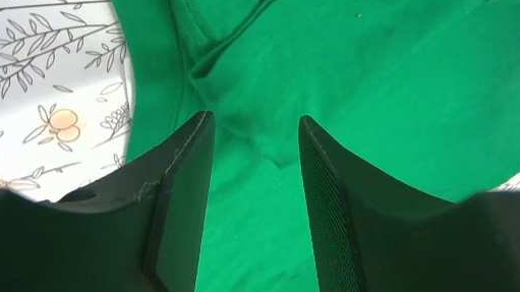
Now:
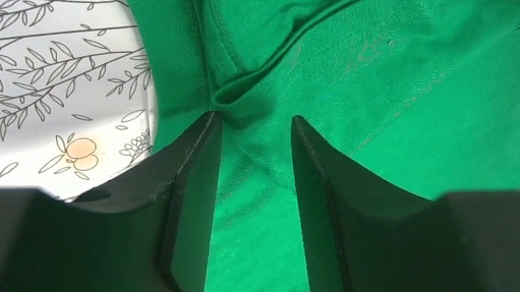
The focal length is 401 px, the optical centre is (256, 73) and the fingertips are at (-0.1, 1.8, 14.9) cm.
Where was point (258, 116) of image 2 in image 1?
[232, 87]
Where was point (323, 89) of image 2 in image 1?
[294, 60]
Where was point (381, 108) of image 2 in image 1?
[355, 79]
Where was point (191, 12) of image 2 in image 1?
out of view
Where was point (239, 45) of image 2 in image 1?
[206, 14]
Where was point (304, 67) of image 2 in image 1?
[274, 40]
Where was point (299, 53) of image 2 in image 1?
[267, 26]
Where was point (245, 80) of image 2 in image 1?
[217, 52]
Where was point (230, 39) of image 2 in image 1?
[197, 8]
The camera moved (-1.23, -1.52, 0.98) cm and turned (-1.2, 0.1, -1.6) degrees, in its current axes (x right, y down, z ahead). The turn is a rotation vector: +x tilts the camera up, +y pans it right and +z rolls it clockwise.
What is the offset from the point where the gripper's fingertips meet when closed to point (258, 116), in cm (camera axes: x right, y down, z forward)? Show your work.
Same point in image 1: (232, 87)
Lens distortion: small
With the camera's turn undone = (232, 87) rotated by (1.2, -0.1, 1.6) degrees = (231, 78)
Parallax in y = 78 − 116 = -38 px
Pixels from centre = 78 − 73 = 5 px
Depth = (focal length × move down − pixels from centre × move ahead) / parallax = (401 × (-1.52) − 5 × 0.98) / (-38) = (-609.52 − 4.9) / (-38) = -614.42 / (-38) = 16.2 cm
Right of the camera = (x − centre x) × depth / focal length = (258 − 256) × 16.2 / 401 = 0.1 cm
Down from the camera = (y − centre y) × depth / focal length = (116 − 73) × 16.2 / 401 = 1.7 cm
From the fingertips = (right, down, depth) − fingertips = (0.1, 1.7, 16.2) − (-0.1, 1.8, 14.9) = (0.2, -0.1, 1.3) cm
Would closing now pinch that exact spot? maybe
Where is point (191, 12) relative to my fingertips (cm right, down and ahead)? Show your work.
Same point in image 1: out of view, so can't triangulate
Depth by eye ≈ 13.5 cm
Right of the camera = (x − centre x) × depth / focal length = (191 − 256) × 13.5 / 401 = -2.2 cm
Down from the camera = (y − centre y) × depth / focal length = (12 − 73) × 13.5 / 401 = -2.1 cm
From the fingertips = (right, down, depth) − fingertips = (-2.2, -2.1, 13.5) − (-0.1, 1.8, 14.9) = (-2.1, -3.9, -1.4) cm
Would closing now pinch that exact spot? no
